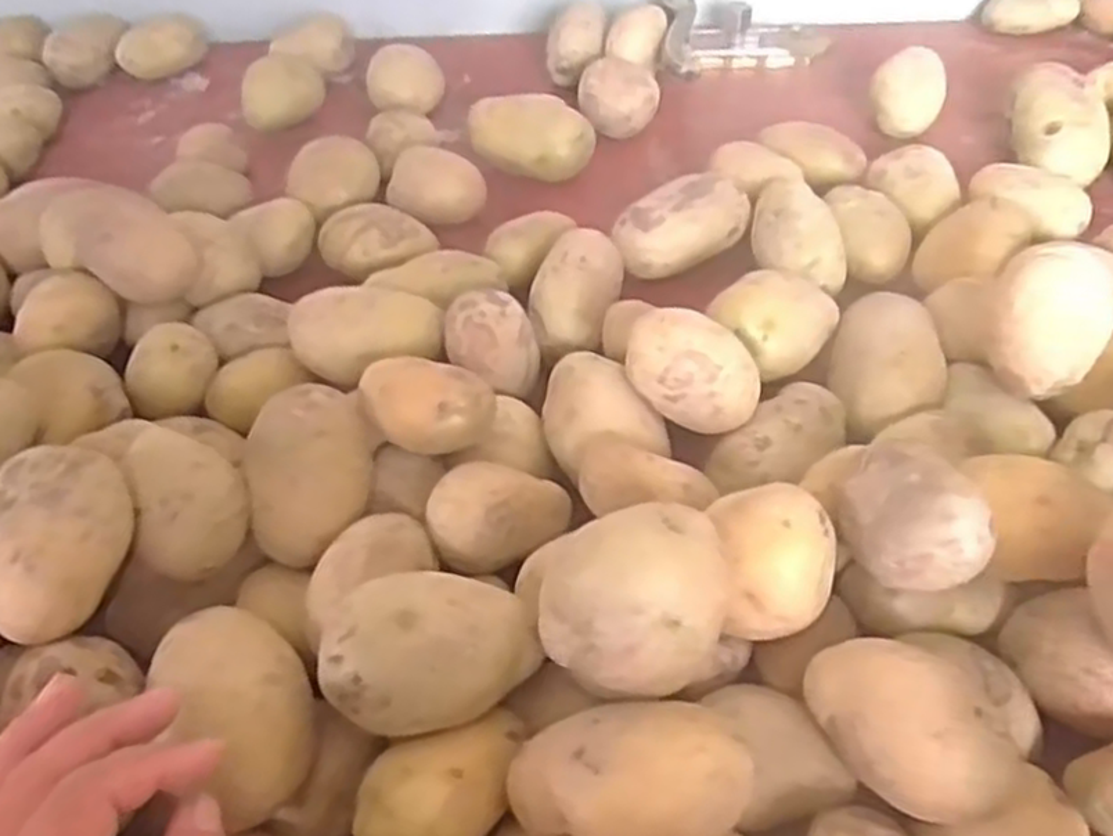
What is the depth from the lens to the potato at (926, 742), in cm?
35.7
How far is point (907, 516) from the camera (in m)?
0.361
